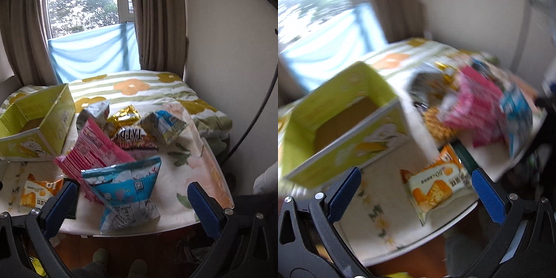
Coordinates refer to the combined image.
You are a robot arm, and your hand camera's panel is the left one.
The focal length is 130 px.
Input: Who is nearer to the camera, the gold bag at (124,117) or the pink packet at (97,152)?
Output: The pink packet
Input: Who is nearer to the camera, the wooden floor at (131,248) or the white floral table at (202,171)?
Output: The white floral table
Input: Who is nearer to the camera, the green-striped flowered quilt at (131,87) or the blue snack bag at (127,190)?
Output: The blue snack bag
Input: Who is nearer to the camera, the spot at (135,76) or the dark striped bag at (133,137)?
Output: The dark striped bag at (133,137)
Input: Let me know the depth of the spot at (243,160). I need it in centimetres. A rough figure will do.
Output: 61 cm
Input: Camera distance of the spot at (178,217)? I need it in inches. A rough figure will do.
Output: 9 in
